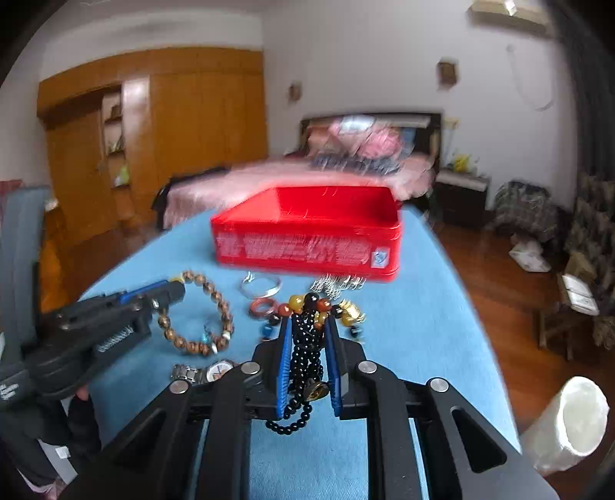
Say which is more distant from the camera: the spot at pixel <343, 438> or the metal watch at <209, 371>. metal watch at <209, 371>
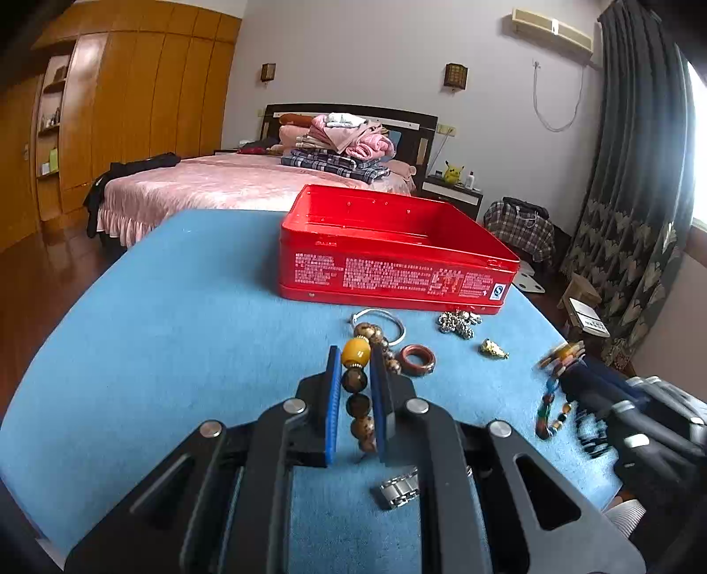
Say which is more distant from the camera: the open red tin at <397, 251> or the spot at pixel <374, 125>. spot at pixel <374, 125>
